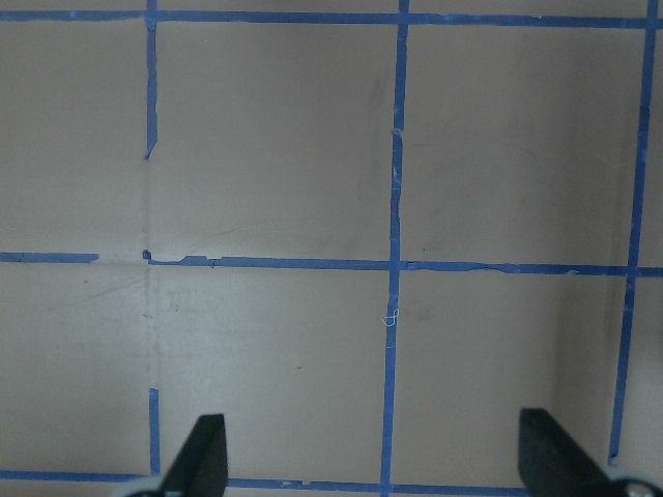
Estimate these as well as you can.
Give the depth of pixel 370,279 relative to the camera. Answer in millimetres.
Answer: It's roughly 490 millimetres from the lens.
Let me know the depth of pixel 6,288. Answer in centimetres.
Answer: It's about 49.9 centimetres away.
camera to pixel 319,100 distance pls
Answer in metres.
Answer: Somewhere near 0.473 metres.
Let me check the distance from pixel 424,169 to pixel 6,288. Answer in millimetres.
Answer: ~447 millimetres
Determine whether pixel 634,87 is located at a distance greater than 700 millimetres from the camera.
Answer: No.
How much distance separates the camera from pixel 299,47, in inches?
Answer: Its depth is about 18.4 inches.
